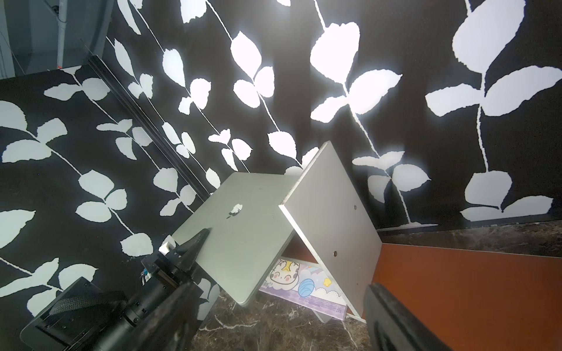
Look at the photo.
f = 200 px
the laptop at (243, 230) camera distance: 319 mm
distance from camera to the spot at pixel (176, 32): 522 mm
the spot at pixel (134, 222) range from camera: 699 mm
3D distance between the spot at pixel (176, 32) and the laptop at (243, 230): 533 mm
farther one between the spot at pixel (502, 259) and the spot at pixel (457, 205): the spot at pixel (457, 205)
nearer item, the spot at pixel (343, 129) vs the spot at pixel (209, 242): the spot at pixel (209, 242)
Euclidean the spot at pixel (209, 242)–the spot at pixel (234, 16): 453 mm
